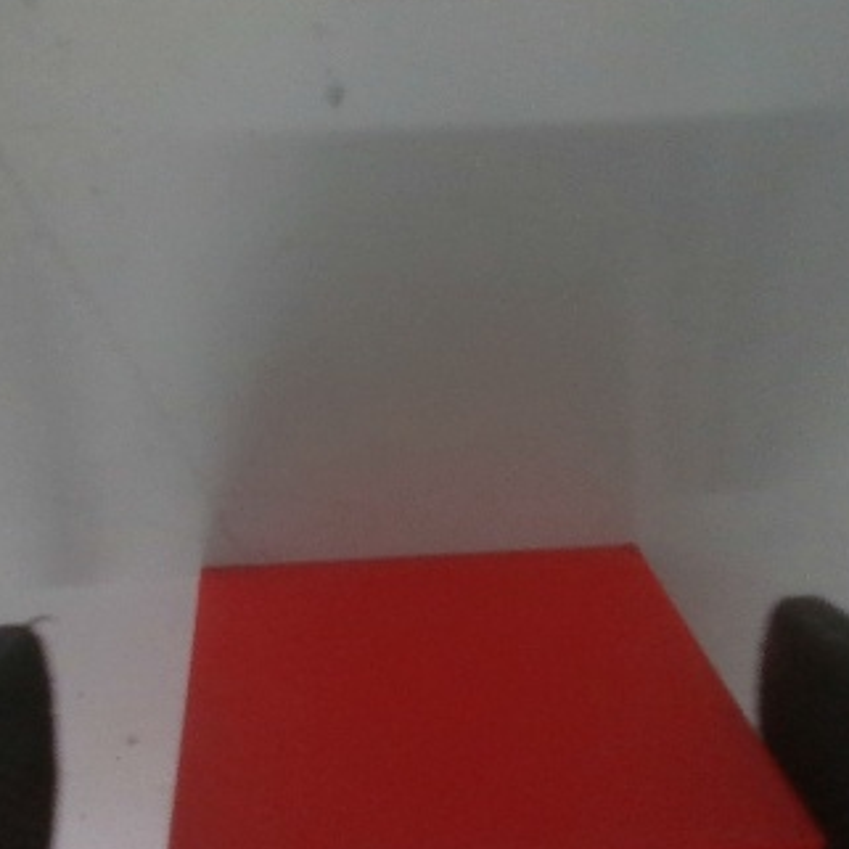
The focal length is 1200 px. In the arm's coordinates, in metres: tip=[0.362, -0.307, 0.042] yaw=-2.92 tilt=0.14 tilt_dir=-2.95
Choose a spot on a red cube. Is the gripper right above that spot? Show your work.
Red cube: pixel (477, 715)
Where the gripper would land: (409, 706)
Offset right in the picture ≈ 0.006 m
Offset up in the picture ≈ 0.003 m
Picture right, in the arm's axes = (cos(yaw), sin(yaw)) = (cos(-2.92), sin(-2.92)) = (-0.976, -0.220)
Picture up, in the arm's axes = (-sin(yaw), cos(yaw)) = (0.220, -0.976)
Move = offset right × picture right + offset up × picture up = 0.006 × (-0.976, -0.220) + 0.003 × (0.220, -0.976) = (-0.005, -0.004) m
Target = tip + move = (0.362, -0.307) + (-0.005, -0.004) = (0.357, -0.311) m
Length of the move = √((-0.005)² + (-0.004)²) = 0.006 m
Lined up (within 0.02 m)? 0.006 < 0.02, so yes
